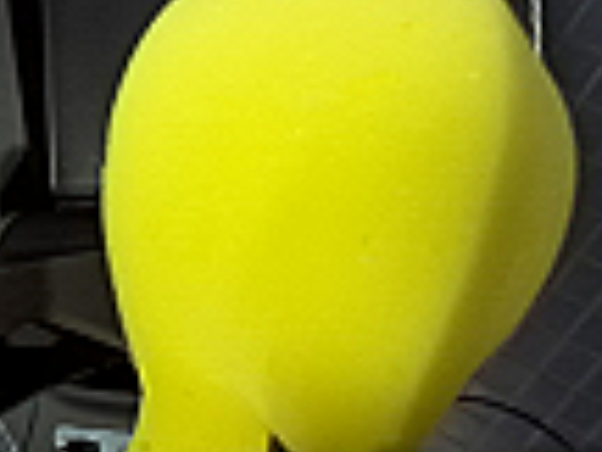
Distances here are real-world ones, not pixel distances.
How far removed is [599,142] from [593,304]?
205mm

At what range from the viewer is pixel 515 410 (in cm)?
72.3

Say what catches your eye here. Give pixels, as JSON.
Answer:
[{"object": "sponge", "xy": [342, 214]}]

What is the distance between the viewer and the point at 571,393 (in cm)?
70.4

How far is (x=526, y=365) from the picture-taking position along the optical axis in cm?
70.1

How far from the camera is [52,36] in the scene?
0.451 meters

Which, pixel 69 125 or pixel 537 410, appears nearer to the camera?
pixel 69 125

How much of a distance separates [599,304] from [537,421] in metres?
0.190

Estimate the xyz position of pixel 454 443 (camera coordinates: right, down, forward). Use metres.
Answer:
(0.224, 0.323, 0.754)

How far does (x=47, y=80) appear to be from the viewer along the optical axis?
45.0 cm

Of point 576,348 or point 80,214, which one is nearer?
point 80,214

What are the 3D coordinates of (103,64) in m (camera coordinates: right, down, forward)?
(-0.187, -0.153, 0.440)

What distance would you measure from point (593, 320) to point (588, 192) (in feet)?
0.558

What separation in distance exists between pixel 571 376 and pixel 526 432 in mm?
106

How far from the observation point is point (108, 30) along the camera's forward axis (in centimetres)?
43.7

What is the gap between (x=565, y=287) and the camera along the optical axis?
0.663 meters

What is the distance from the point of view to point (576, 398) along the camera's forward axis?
27.76 inches

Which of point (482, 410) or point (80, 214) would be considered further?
point (482, 410)
